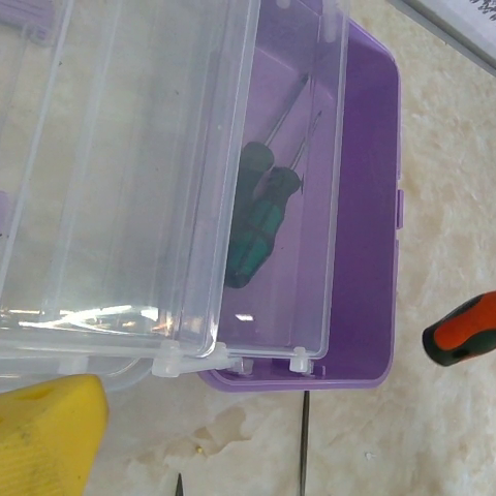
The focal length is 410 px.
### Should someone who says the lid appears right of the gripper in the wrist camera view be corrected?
yes

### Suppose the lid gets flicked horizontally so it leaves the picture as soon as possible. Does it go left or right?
left

